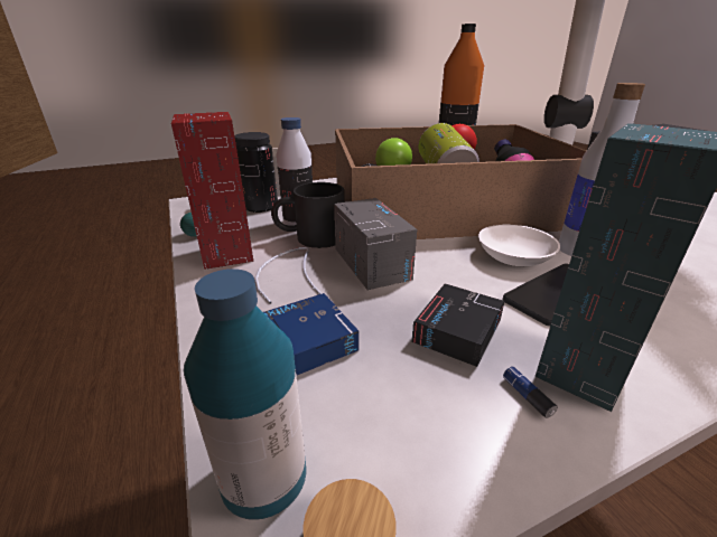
(1) what is distance of the battery at (530, 392) to the camera
A rough figure will do.
Solution: roughly 34cm
(2) Which of these two is further from the camera: the bottle at (462, 81), the box at (458, 323)?
Solution: the bottle
(3) Say how much deeper the jar at (257, 170) sits than pixel (604, 477). A rough figure will do.
Solution: roughly 40cm
(4) How far is pixel (59, 317) from where the picture was taken? A rough figure will do.
Solution: roughly 188cm
(5) Tell me the distance between the bottle at (462, 81) and the box at (458, 323). A rough figure will do.
Solution: roughly 67cm
